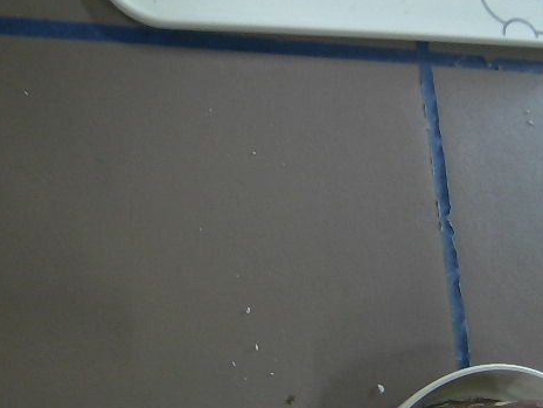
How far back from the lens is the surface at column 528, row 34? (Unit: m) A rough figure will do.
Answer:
0.38 m.
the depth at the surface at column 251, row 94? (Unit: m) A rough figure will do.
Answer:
0.30 m.
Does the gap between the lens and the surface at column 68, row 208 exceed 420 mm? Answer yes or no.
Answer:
No.
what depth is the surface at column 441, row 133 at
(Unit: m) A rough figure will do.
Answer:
0.34 m.
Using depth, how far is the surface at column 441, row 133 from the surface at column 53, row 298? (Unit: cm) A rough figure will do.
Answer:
24 cm.
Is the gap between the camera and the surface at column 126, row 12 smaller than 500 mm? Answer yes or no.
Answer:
Yes.
